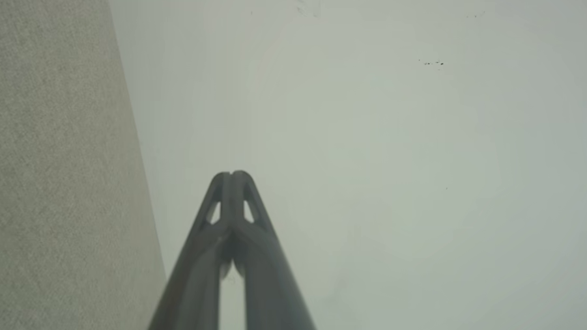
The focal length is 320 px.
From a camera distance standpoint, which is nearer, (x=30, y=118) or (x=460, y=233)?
(x=30, y=118)

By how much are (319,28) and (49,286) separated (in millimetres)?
495

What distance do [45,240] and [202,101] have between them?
397 mm

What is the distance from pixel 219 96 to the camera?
550mm

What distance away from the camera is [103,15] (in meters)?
0.267

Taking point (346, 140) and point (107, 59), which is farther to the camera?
point (346, 140)

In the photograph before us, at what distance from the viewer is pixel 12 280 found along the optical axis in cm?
16.2

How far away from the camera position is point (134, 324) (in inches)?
13.84

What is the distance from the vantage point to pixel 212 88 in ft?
1.784

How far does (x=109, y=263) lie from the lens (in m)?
0.282

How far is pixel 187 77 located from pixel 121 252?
12.95 inches

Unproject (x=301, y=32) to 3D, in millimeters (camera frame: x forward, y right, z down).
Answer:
(525, 13, -216)

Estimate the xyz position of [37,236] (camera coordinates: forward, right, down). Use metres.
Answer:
(0.182, -0.164, 0.047)

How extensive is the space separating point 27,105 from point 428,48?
55.9cm

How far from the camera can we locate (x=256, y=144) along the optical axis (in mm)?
599

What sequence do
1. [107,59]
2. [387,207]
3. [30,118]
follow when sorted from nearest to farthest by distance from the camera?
[30,118], [107,59], [387,207]

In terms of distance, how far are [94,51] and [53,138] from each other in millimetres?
98

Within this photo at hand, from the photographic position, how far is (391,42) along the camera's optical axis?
1.781ft

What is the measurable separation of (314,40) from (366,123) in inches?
6.86

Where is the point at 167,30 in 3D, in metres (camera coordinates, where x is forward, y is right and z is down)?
(0.495, -0.205, -0.221)

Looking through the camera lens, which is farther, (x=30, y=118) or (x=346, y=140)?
(x=346, y=140)

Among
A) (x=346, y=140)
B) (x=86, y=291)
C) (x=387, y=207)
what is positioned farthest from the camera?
(x=387, y=207)

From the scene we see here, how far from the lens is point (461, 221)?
0.706 metres
